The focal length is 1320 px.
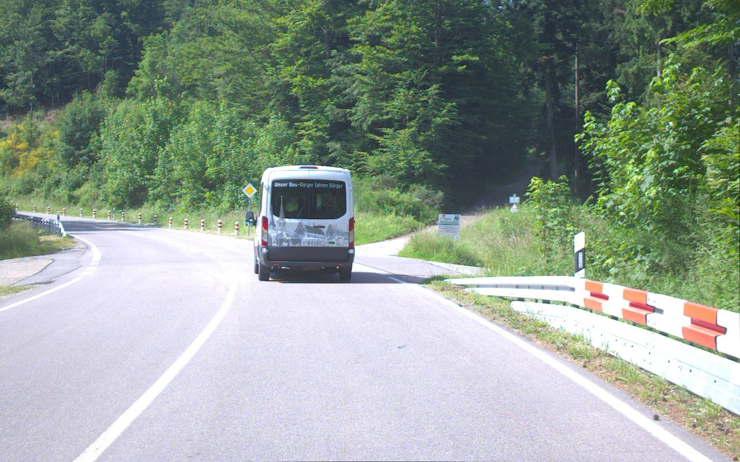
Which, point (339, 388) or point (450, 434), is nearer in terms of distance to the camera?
point (450, 434)

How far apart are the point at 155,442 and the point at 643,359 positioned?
558cm

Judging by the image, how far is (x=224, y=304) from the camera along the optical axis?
811 inches

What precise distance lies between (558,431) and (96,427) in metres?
3.23

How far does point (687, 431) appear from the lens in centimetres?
905

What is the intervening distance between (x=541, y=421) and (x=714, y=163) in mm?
10828

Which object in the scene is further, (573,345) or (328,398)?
(573,345)

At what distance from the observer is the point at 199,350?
14.1 m

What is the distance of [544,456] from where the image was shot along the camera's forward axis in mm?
8200

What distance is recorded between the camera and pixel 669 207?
1852 centimetres

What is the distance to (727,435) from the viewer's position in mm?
8747

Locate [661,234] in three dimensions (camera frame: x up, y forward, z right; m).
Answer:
(-0.11, 18.48, 4.12)

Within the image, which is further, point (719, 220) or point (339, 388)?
point (719, 220)

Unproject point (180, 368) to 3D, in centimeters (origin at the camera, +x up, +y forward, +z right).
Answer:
(-135, 1260, -178)

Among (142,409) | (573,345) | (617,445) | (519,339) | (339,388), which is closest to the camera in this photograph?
(617,445)

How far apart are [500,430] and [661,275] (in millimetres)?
10123

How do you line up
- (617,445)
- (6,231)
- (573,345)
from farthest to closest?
(6,231) → (573,345) → (617,445)

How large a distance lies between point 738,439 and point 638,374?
120 inches

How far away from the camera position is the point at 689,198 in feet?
61.1

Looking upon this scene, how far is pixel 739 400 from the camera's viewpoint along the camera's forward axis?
9552 mm

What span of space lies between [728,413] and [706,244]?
8.92m

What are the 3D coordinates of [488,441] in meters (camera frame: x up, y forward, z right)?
(-1.40, 8.65, 0.79)

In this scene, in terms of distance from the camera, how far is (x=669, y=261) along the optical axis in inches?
762
